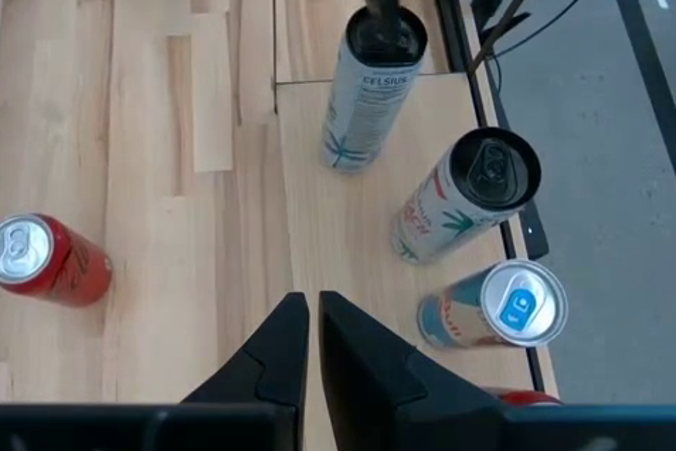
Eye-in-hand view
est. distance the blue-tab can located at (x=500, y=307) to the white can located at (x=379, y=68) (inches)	6.5
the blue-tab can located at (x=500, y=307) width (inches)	1.9
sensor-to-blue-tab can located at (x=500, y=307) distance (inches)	10.9
